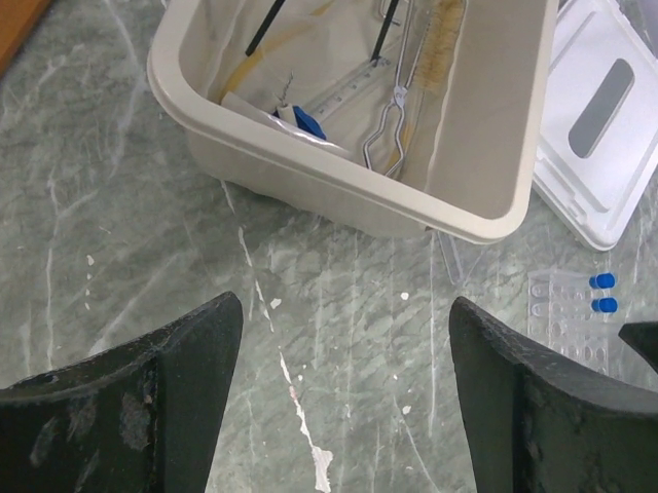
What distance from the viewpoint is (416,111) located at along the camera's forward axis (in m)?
0.382

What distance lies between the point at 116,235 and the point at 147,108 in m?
0.097

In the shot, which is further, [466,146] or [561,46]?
[561,46]

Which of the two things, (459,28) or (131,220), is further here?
(459,28)

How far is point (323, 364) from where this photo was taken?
0.349 m

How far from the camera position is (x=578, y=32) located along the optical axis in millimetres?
490

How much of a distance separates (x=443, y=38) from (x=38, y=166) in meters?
0.324

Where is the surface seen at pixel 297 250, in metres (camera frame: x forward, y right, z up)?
(0.356, -0.024, -0.003)

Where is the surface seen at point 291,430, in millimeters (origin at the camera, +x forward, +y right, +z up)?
(333, -27, -138)

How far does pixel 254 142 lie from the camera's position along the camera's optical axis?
8.11 inches

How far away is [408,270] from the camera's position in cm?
38.7

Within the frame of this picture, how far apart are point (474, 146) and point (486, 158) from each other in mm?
25

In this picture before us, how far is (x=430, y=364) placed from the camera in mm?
379

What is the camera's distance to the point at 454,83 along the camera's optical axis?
1.244 ft

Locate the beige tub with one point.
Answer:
(235, 153)

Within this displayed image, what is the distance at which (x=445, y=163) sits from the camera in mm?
346

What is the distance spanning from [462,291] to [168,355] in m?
0.344

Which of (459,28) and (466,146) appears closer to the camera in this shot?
(466,146)
